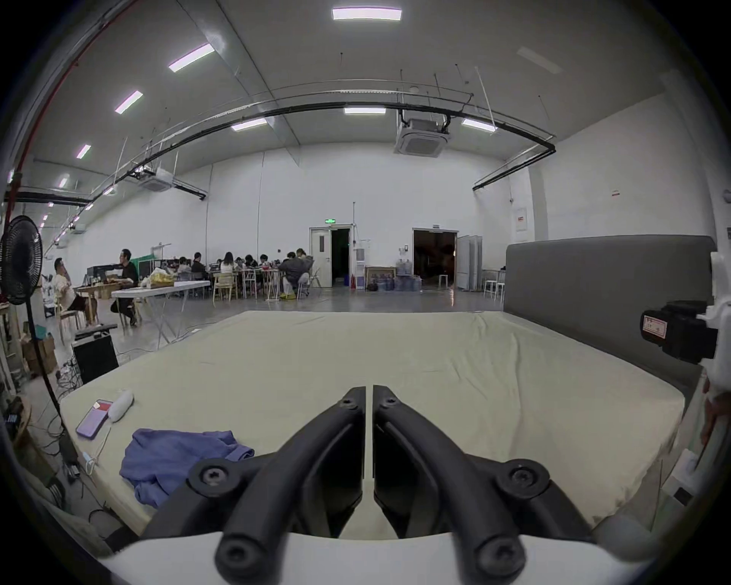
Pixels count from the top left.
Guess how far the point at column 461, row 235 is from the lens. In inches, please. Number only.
278.4

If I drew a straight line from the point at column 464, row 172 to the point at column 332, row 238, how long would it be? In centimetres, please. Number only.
550.7

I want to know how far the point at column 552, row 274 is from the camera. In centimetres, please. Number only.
91.4

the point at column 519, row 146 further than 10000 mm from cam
No

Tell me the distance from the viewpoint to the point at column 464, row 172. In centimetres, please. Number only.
673.3

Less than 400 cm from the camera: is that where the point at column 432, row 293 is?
No

